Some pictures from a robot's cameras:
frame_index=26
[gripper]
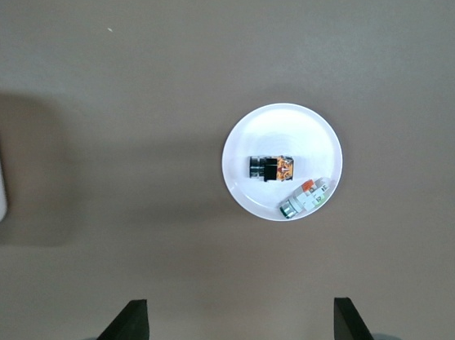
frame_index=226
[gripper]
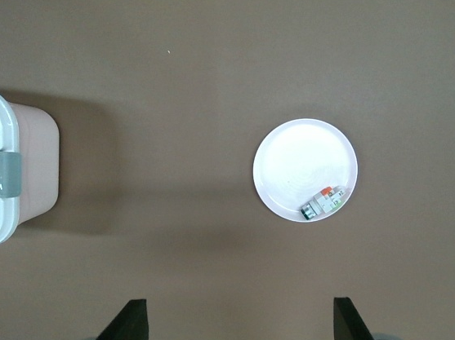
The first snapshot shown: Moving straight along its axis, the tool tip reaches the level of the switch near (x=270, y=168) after 32.0 cm.
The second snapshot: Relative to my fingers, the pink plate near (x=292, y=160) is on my right.
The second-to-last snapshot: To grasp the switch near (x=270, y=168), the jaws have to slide right.
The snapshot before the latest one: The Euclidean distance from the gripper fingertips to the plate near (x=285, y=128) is 35.9 cm.
